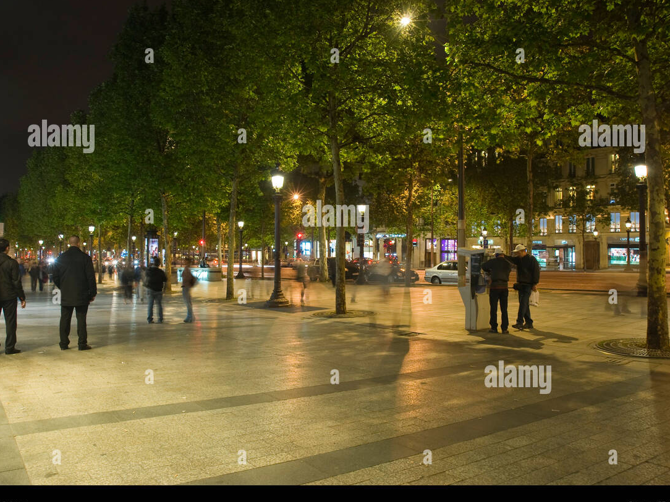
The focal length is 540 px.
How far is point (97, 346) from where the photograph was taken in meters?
10.9

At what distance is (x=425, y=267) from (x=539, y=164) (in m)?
19.7

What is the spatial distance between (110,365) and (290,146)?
11.0 m

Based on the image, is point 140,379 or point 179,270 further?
point 179,270

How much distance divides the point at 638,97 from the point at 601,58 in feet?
5.44

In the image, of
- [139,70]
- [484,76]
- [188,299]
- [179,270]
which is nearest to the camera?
[484,76]

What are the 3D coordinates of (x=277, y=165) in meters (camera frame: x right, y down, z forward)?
(-2.26, -3.38, 21.21)

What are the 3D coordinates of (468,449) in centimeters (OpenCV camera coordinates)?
(124, 184, 497)

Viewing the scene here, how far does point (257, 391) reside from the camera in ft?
23.6

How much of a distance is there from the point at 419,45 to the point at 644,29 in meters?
6.70

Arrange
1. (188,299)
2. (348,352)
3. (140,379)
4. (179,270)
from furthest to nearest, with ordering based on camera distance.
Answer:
(179,270) > (188,299) > (348,352) > (140,379)

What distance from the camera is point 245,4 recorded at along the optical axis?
63.6ft

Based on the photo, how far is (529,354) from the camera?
32.3 ft

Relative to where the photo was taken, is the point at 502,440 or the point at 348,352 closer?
the point at 502,440

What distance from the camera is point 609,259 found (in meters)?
60.5

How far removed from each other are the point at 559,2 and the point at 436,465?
10.4m

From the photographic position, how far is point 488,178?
171 ft

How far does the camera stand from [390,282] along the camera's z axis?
3617 centimetres

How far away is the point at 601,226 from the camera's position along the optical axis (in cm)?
5978

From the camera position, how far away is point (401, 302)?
21392 mm

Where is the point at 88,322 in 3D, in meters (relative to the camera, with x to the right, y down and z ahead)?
(-7.09, 2.04, 15.47)

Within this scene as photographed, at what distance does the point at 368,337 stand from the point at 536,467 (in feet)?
25.3
